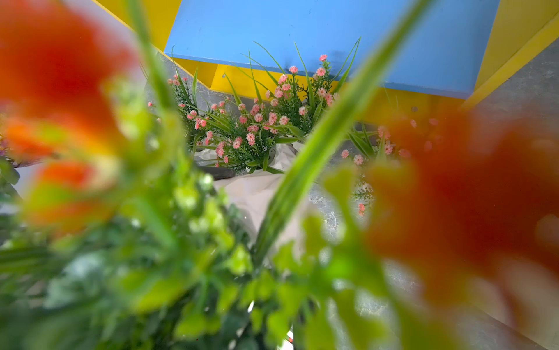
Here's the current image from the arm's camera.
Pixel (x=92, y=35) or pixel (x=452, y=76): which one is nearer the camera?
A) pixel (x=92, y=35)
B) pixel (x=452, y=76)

A)

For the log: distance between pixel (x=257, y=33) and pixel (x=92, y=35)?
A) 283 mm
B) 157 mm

A)

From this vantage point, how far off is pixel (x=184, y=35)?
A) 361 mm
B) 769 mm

A)

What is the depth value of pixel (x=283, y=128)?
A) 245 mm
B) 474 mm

A)

